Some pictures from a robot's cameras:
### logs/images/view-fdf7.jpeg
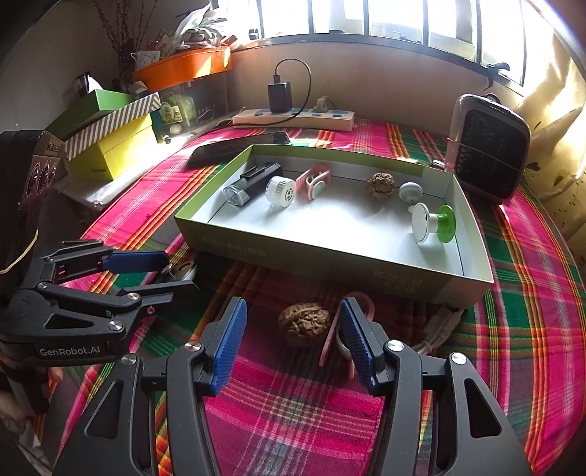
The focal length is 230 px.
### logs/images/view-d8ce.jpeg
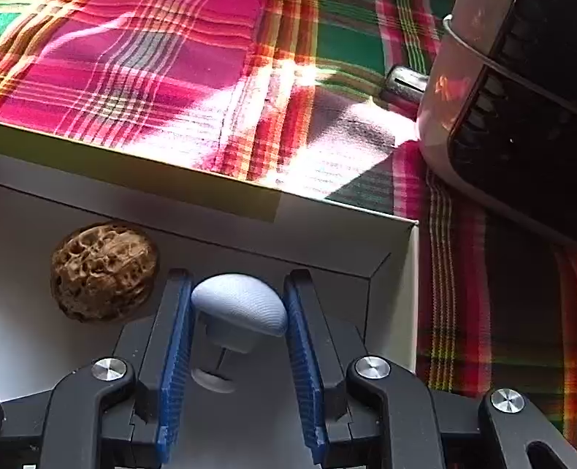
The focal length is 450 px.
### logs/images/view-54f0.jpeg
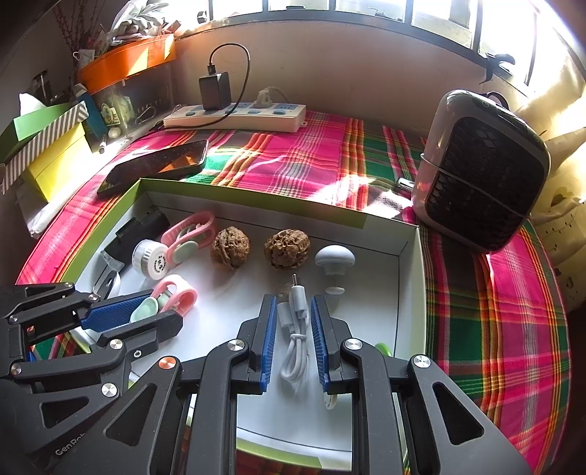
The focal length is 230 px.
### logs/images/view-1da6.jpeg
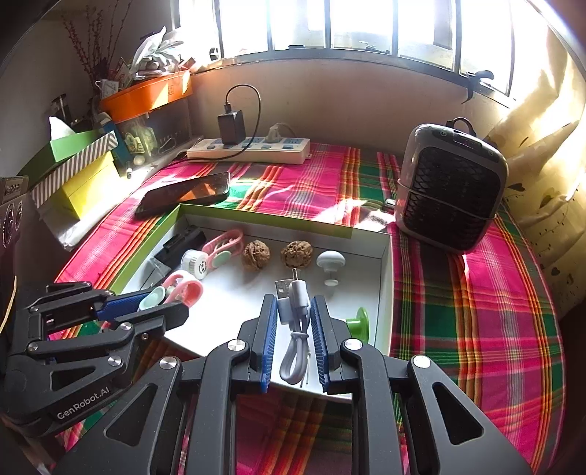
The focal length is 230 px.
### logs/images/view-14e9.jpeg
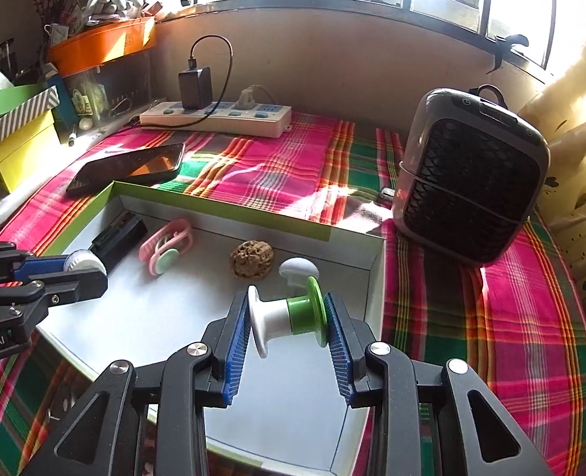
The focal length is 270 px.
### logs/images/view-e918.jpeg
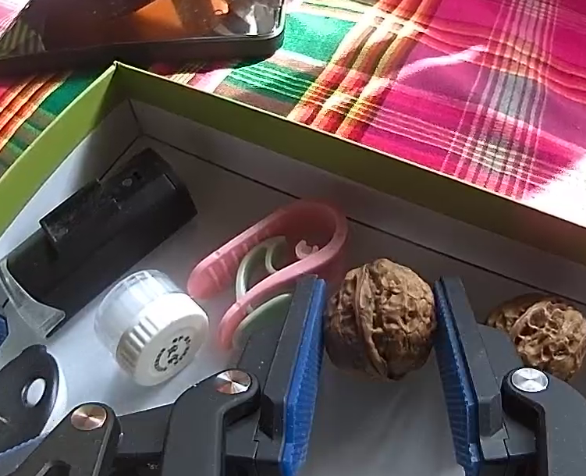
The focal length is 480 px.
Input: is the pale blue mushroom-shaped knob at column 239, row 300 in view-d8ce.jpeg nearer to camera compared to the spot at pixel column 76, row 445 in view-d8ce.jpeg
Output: no
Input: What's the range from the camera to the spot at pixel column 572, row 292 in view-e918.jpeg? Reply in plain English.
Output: It's 125 mm away.
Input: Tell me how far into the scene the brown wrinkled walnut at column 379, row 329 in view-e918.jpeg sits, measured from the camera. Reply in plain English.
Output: The brown wrinkled walnut at column 379, row 329 in view-e918.jpeg sits about 104 mm away.
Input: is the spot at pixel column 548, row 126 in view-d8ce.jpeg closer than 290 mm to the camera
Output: yes
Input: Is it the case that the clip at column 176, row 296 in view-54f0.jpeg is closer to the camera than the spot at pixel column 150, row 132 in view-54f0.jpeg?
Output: yes
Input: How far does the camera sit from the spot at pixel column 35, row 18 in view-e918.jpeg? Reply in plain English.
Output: It's roughly 220 mm from the lens.
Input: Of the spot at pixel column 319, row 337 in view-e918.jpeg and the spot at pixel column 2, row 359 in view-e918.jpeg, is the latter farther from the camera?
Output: yes
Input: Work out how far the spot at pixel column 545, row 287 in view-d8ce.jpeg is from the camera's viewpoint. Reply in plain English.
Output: The camera is 159 mm from the spot at pixel column 545, row 287 in view-d8ce.jpeg.
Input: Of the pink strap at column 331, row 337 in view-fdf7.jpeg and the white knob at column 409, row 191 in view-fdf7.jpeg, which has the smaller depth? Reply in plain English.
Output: It looks like the pink strap is nearer.
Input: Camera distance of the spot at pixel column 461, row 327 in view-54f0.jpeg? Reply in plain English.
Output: It's about 125 mm away.
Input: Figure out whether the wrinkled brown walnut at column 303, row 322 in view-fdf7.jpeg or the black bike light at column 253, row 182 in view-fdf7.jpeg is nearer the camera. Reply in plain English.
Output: Pretty sure it's the wrinkled brown walnut.
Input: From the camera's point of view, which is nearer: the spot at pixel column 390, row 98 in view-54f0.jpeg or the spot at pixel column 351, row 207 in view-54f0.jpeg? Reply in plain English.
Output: The spot at pixel column 351, row 207 in view-54f0.jpeg sits closer.
